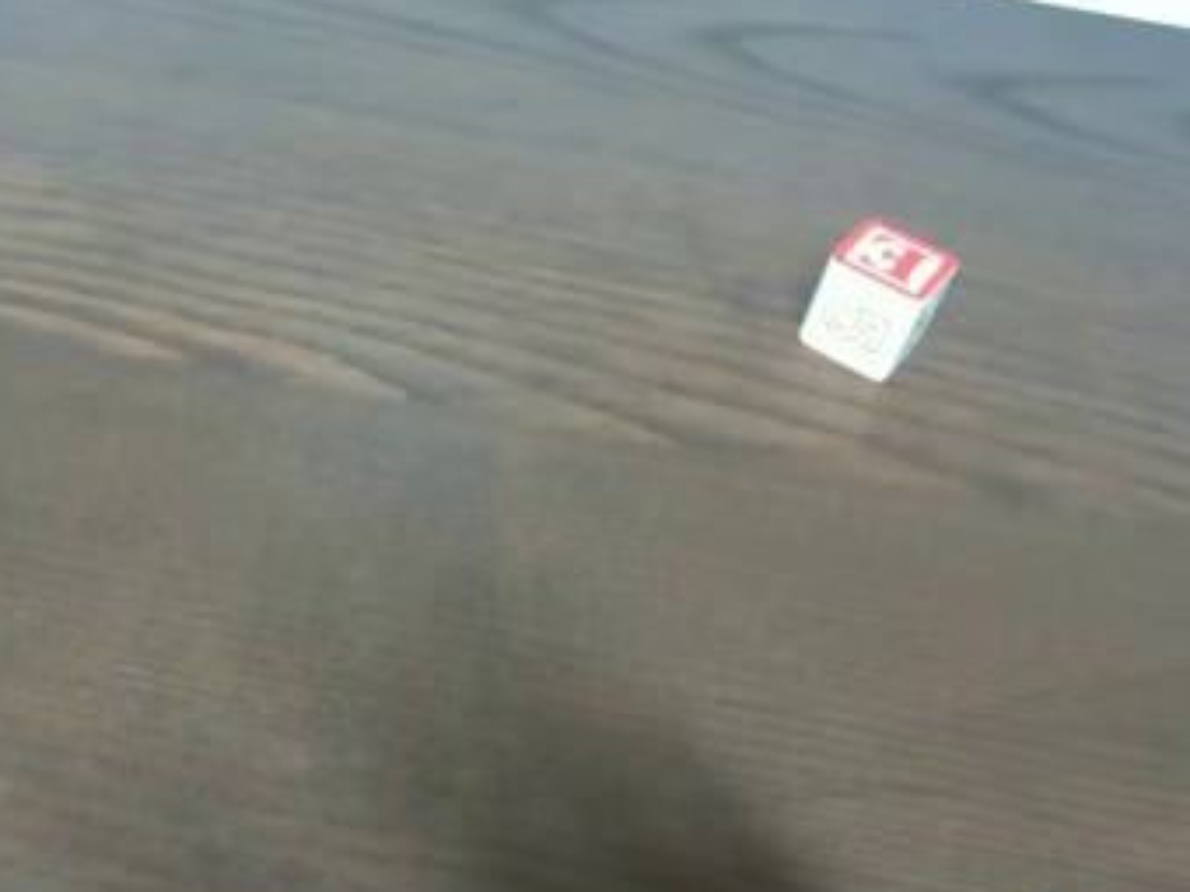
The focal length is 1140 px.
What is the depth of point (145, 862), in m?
0.221
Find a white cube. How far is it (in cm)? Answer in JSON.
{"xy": [887, 278], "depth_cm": 32.2}
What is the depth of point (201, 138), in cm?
38.3
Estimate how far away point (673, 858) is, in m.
0.233
